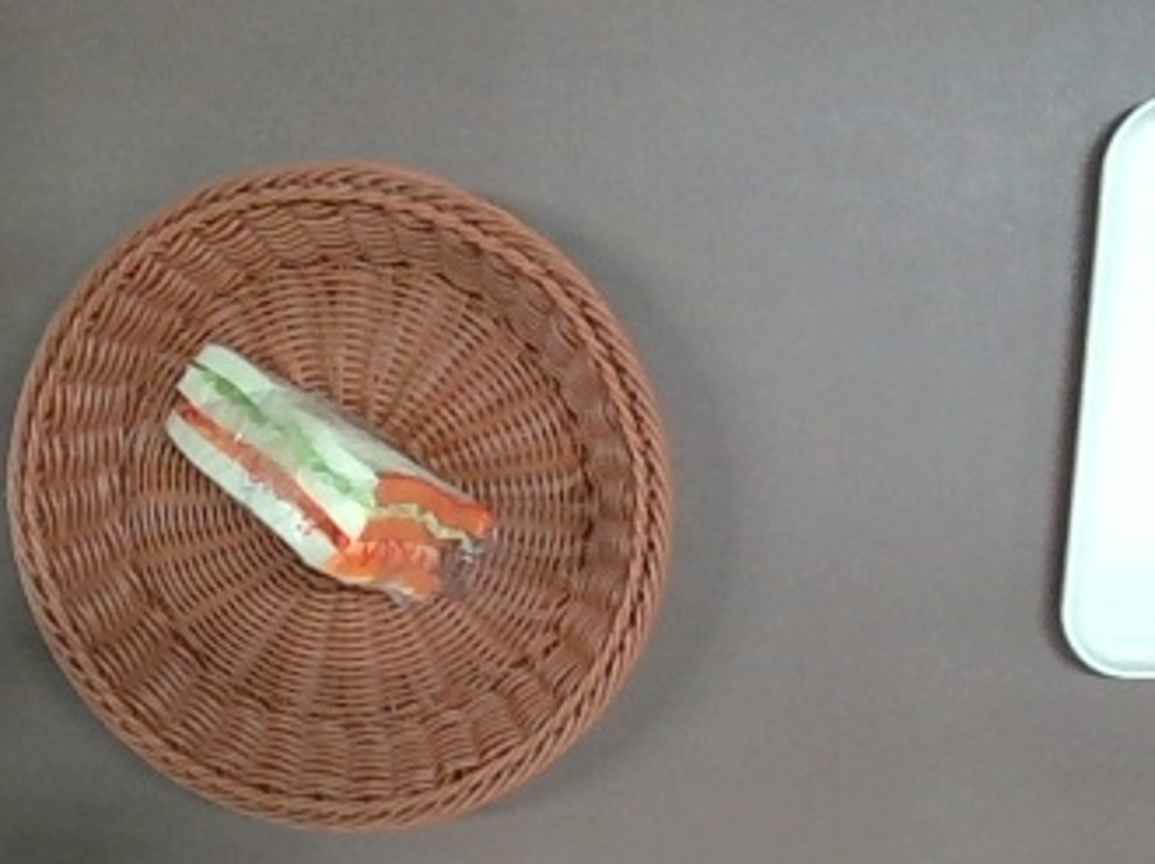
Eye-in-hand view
The width across the basket at column 134, row 655 works out to 29.6 cm.
In this image, the depth of the basket at column 134, row 655 is roughly 63.9 cm.
